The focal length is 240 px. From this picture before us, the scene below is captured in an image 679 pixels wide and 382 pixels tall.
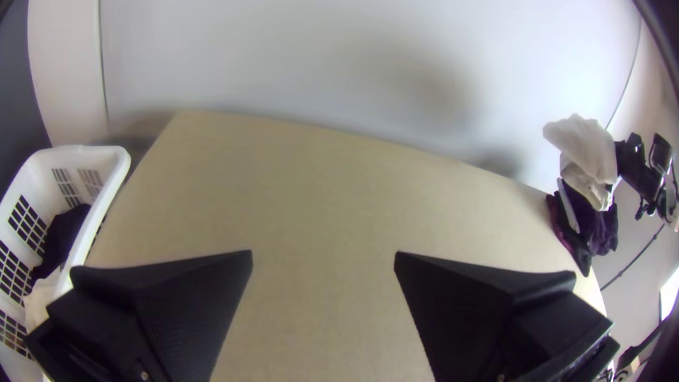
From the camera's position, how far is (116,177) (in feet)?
0.818

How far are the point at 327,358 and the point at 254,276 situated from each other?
0.369 ft

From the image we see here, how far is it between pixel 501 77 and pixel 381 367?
2.179 ft

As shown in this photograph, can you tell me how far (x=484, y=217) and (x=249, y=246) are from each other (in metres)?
0.416

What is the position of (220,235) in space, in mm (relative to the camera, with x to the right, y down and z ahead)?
(-117, 45, 261)

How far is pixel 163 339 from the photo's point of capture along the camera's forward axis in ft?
0.144

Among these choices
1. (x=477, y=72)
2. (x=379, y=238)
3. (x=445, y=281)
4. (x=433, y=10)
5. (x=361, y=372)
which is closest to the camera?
(x=445, y=281)

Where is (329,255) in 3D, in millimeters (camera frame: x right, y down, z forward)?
(8, 69, 277)

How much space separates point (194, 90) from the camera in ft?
1.587

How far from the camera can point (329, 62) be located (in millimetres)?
456

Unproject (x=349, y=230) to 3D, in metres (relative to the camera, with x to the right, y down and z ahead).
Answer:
(0.035, 0.044, 0.308)

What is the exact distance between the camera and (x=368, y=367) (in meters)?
0.194

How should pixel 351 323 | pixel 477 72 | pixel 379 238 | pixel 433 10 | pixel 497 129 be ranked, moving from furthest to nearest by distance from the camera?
pixel 497 129, pixel 477 72, pixel 433 10, pixel 379 238, pixel 351 323

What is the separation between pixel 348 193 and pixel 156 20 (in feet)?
1.821

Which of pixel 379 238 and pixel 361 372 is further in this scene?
pixel 379 238

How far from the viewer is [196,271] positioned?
6.4cm

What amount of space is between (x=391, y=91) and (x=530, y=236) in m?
0.470

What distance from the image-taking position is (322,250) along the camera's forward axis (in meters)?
0.279

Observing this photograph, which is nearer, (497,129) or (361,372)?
(361,372)

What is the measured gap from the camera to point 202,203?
283 mm

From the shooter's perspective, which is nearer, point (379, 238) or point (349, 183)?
point (379, 238)

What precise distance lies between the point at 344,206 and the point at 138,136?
0.659m

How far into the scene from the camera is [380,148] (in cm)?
45.9
